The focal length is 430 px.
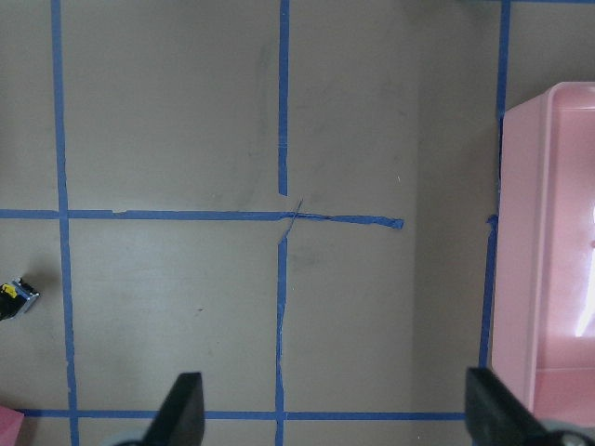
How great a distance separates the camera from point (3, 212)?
477mm

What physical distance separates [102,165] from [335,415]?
0.39 m

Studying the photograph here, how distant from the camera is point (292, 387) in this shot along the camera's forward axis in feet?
1.66

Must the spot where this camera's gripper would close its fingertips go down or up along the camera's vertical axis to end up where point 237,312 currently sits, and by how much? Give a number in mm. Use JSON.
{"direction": "down", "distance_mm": 43}

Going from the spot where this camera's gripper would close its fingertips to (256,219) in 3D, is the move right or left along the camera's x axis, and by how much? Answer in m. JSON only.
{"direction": "left", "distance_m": 0.059}

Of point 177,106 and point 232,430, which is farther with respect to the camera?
point 232,430

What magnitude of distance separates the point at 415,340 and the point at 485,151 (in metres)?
0.23

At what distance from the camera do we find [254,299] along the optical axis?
49.1 centimetres

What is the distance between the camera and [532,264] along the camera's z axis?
1.312 ft

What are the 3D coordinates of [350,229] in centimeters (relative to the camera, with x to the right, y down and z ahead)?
(5.8, 0.5, 48.2)

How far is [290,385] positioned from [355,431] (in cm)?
9.7

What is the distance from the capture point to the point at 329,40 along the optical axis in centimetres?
45.6

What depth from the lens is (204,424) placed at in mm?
150

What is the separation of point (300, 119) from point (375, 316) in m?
0.24

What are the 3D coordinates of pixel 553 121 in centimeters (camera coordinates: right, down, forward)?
(27.8, -11.3, 46.9)

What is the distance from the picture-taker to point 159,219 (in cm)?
47.9

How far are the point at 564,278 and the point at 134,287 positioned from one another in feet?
1.60

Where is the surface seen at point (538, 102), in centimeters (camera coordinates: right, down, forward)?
(21.8, -11.1, 39.0)

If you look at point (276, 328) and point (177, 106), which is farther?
point (276, 328)

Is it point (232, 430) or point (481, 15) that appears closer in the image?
point (481, 15)

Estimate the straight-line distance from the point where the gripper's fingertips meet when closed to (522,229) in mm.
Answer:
338

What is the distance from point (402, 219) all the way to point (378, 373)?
181 mm

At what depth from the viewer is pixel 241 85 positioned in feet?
1.51

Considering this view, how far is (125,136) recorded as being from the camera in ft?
1.53

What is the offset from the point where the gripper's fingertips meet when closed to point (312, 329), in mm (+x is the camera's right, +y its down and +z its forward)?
(4, 63, 336)
